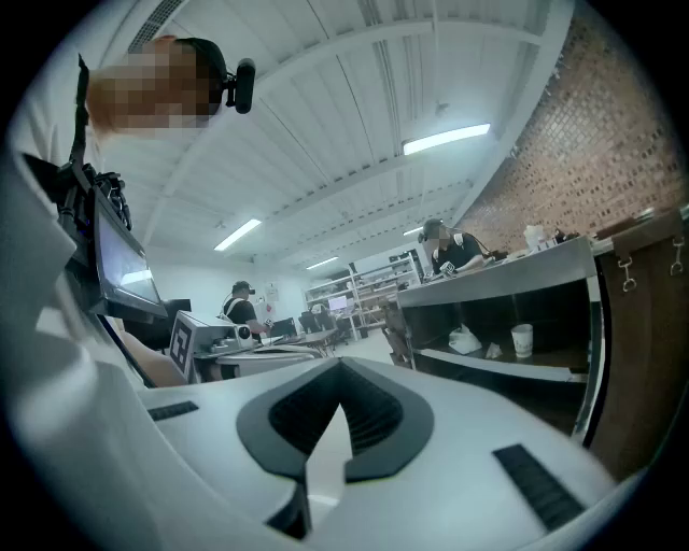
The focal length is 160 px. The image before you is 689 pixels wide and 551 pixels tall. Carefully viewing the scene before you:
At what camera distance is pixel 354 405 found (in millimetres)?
88

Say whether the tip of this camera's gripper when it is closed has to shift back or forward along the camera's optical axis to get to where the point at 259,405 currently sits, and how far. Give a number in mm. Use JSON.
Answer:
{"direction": "back", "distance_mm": 55}

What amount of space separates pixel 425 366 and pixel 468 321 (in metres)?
0.394

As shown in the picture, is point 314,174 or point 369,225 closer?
point 314,174

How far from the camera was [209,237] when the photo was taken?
2613mm

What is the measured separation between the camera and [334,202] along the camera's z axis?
9.151 ft

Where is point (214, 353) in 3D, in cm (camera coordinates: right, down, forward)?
(-15.3, 9.3, 15.0)

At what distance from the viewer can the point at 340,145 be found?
1.661 meters

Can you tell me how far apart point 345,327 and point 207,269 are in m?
3.418

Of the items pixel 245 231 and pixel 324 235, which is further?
pixel 324 235

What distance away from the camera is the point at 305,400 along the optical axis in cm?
7.2

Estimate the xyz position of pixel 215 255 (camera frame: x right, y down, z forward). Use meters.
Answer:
(-2.894, -0.421, 3.073)

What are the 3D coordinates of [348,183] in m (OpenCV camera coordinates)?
(0.046, -1.352, 2.231)

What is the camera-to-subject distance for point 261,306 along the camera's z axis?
10.760ft

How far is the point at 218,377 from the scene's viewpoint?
136mm

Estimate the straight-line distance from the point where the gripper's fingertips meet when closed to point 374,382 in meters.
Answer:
0.039

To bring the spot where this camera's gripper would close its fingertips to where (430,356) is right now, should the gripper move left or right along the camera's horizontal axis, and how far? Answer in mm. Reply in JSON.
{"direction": "right", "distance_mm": 397}

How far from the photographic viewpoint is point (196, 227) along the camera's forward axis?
86.64 inches

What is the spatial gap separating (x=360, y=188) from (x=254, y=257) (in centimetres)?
310.5

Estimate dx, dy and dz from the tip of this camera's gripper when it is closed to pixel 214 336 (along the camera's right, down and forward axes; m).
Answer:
(-0.154, 0.023, 0.055)

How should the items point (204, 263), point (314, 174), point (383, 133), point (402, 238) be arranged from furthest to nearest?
point (402, 238) > point (204, 263) > point (314, 174) > point (383, 133)

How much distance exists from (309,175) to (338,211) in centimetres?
113.3

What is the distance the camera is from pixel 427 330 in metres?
0.778

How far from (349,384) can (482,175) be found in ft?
12.269

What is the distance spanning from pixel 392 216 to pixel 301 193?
2180 millimetres

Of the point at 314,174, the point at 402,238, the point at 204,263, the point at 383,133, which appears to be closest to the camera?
the point at 383,133

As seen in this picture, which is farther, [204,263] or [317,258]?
[317,258]
